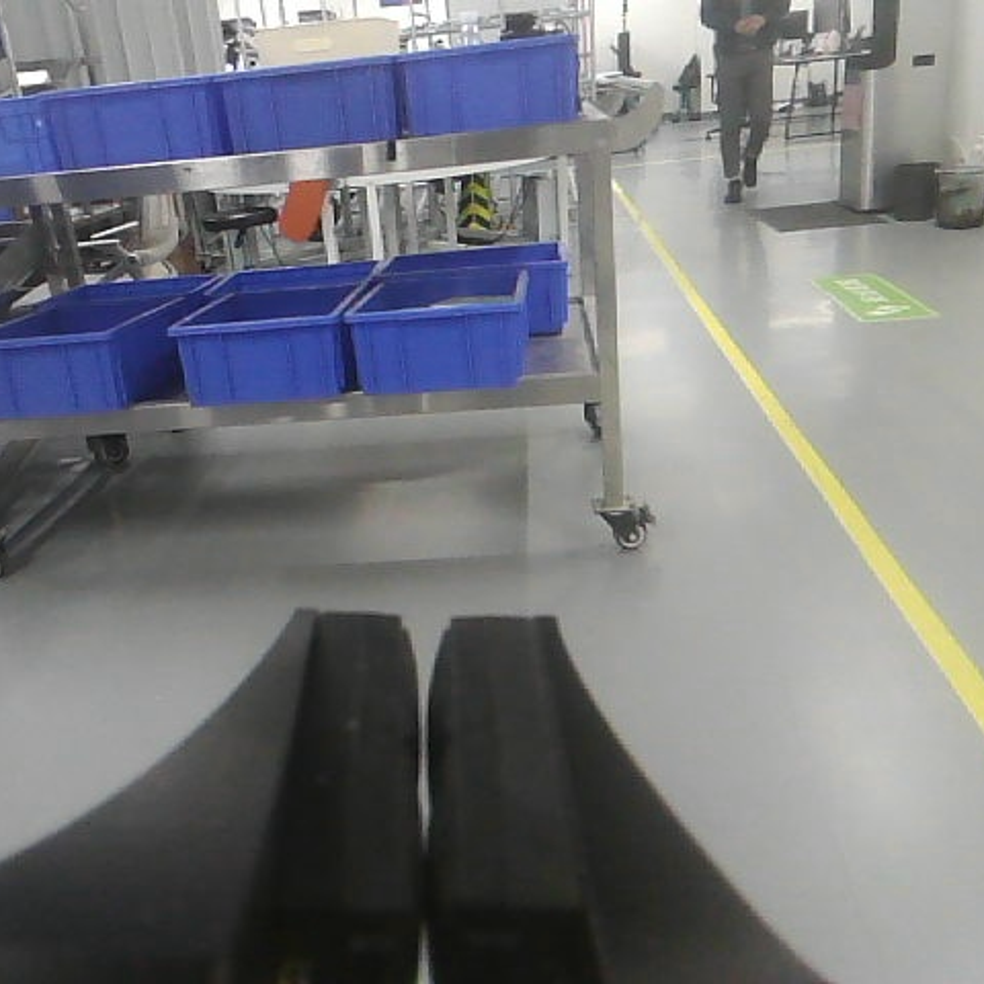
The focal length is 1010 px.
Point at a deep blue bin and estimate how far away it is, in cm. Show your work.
Pixel: (507, 83)
Edge pixels: (403, 97), (576, 76)
Apparent size = √((576 − 403)² + (97 − 76)²) = 174 px
Real size ≈ 32.8 cm
Distance from the camera = focal length × real size ÷ apparent size = 1010 × 32.8 ÷ 174 = 190.4 cm
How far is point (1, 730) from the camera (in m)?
1.778
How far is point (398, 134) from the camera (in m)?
1.998
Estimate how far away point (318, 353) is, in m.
2.023
